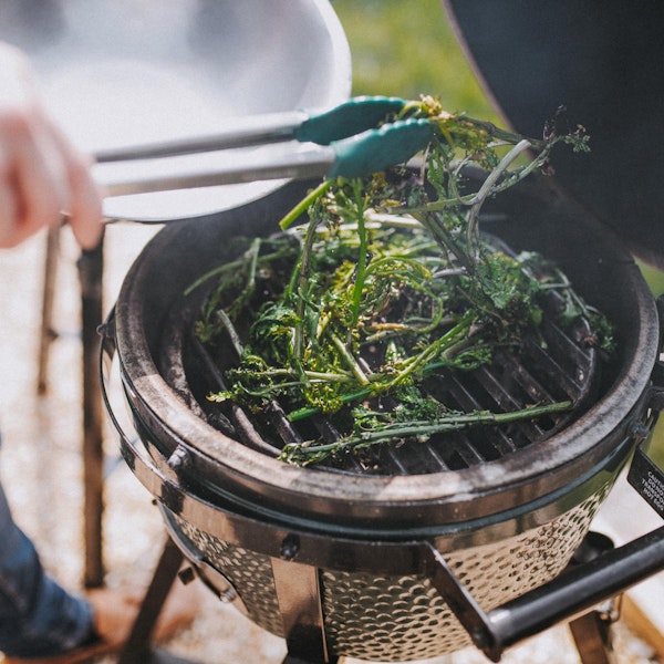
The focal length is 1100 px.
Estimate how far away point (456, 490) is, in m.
0.65
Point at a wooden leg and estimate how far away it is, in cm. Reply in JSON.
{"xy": [91, 414], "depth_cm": 96.1}
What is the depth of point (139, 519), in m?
1.14
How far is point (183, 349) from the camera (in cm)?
81.3
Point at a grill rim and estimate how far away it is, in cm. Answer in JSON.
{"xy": [385, 489], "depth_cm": 64.7}
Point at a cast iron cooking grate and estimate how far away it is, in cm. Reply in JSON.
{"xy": [457, 391], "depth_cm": 78.0}
